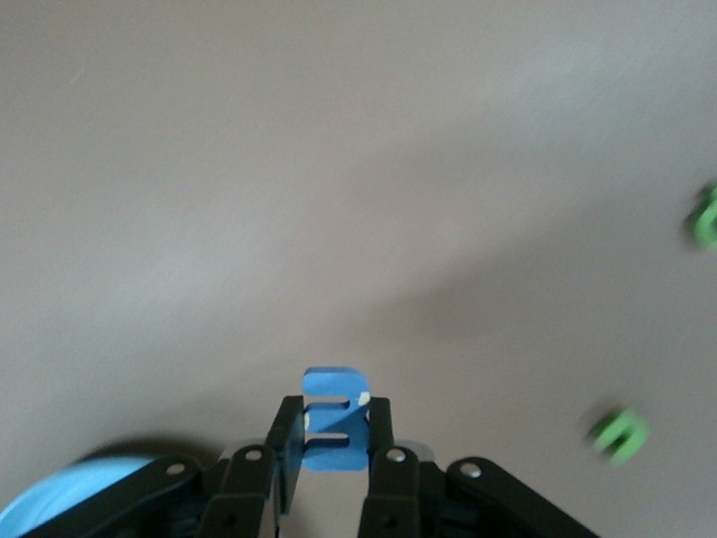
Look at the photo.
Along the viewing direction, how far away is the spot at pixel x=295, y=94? The spot at pixel x=295, y=94 is at a depth of 23.8cm.
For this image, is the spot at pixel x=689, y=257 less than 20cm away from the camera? no
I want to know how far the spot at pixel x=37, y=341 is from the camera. Looking through the camera, the spot at pixel x=37, y=341 is about 26.1cm away.
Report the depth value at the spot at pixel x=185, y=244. The spot at pixel x=185, y=244 is at a depth of 25.1cm.
